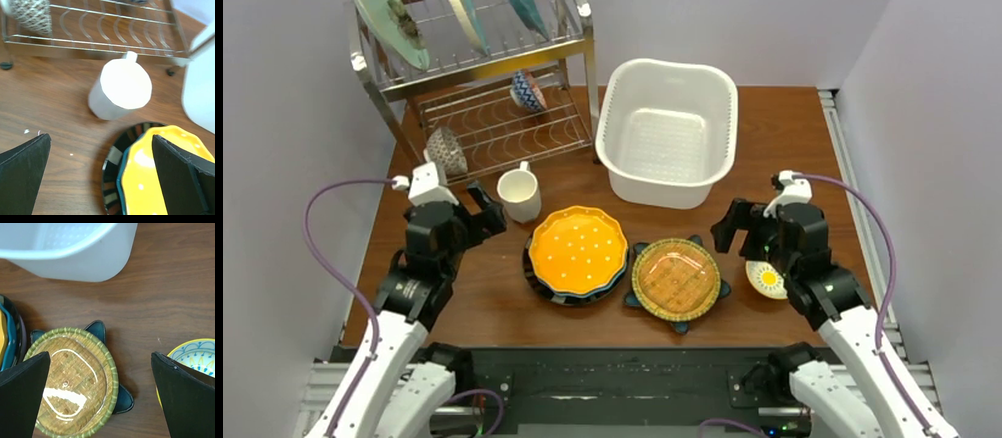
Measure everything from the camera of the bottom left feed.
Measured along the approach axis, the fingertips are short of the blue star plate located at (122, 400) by 1.0 centimetres.
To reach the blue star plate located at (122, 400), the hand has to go right.
